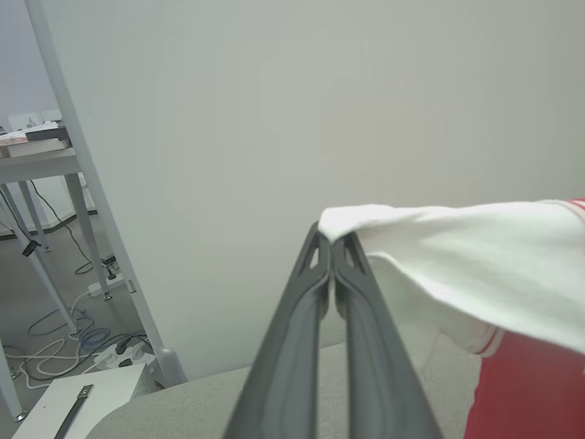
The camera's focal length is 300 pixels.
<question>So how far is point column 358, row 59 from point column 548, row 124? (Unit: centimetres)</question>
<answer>46.3 cm</answer>
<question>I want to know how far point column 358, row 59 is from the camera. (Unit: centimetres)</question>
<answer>53.9 cm</answer>
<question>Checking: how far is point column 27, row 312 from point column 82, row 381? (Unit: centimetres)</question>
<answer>105.3 cm</answer>
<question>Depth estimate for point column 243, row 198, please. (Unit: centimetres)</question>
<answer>64.3 cm</answer>
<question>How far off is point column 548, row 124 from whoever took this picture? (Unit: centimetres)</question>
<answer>59.8 cm</answer>
